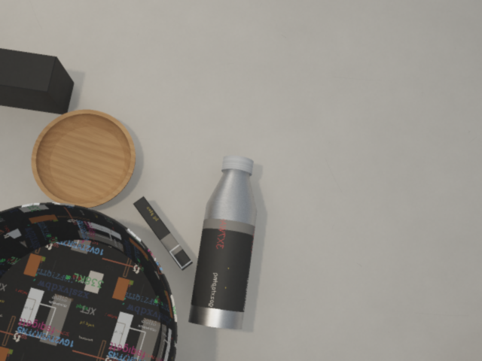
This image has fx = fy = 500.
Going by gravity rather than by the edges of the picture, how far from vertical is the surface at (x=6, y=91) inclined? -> 0°
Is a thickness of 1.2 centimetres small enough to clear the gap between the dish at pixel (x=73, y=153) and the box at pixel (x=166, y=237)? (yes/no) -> yes
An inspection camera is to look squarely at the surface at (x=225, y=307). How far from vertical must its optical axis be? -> 16°
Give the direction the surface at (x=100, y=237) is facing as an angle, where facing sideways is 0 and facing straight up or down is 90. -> 18°
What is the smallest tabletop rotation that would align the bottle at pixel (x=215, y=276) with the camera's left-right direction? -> 82°
